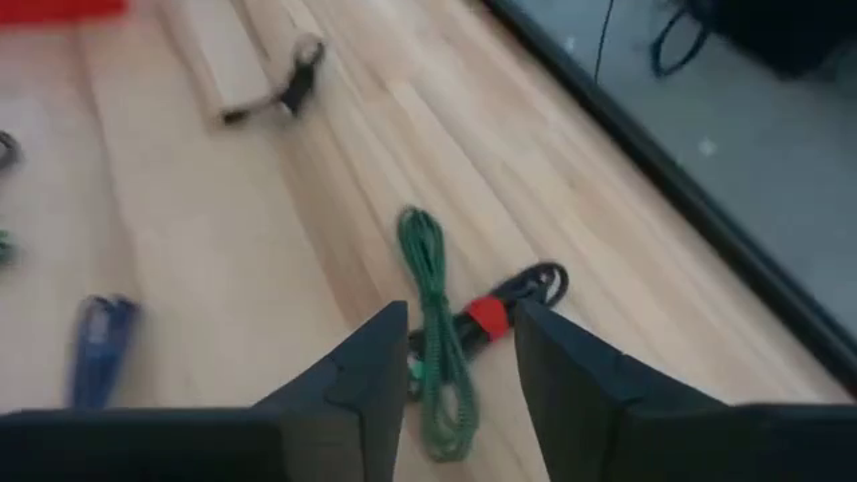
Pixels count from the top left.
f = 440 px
1. How far to the left or right of where the gripper is pointing is the red strap near (486, 309)?
Right by 0.027 meters.
2. How far forward until the jaws are level with the red strap near (486, 309)?
About 0.136 meters.
